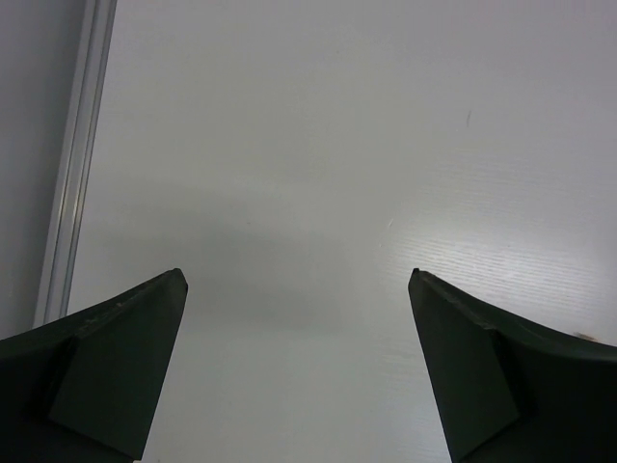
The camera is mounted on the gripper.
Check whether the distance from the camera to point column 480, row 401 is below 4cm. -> No.
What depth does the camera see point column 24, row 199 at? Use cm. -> 39.6cm.
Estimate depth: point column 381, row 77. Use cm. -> 33.4cm.
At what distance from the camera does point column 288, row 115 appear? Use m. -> 0.339m.
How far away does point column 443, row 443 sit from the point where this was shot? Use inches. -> 12.5in.
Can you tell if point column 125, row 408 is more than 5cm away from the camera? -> Yes.
